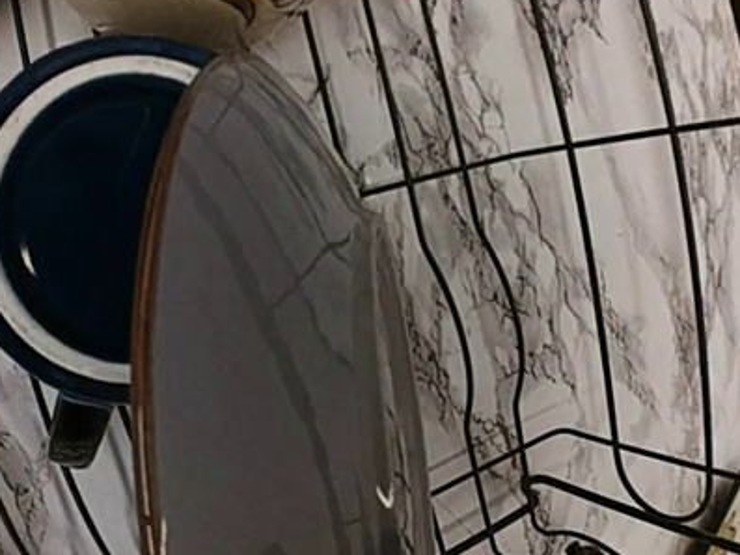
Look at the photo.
Quick one: depth of the point at column 683, row 198 (m)? A rough figure will do. Digits only. -> 0.36
depth from camera for the point at column 571, row 518
I need it in m. A rough figure will do. Digits only. -> 0.34
Tell me the distance from the camera to the point at column 90, row 455. I need it in m. A rough figure will do. Digits only. -> 0.17
is the point at column 407, row 0 closer than 0.5 m to the camera -> Yes.
